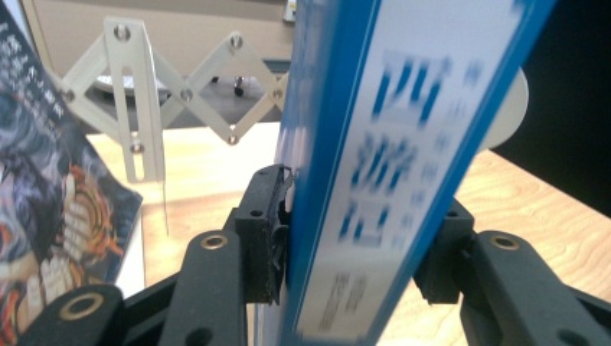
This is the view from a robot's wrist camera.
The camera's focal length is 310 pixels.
Where along the depth axis is the spot at [250, 113], counting from the camera? A rough figure will do. Answer: 11 inches
Distance of the spot at [231, 185] from the lens? A rough figure will do. Answer: 13 inches
distance camera the scissor lattice at [186, 92]
A rough figure will do. Answer: 10 inches
Let me know the depth of the spot at [250, 153]. A rough figure will do. Answer: 15 inches
Along the camera's optical axis, how much farther is the dark-covered book at [51, 195] than the blue book at [373, 166]? A rough figure will do. Answer: 5 inches
Quick sanity check: the spot at [65, 85] more than 15 inches out from the camera? Answer: no
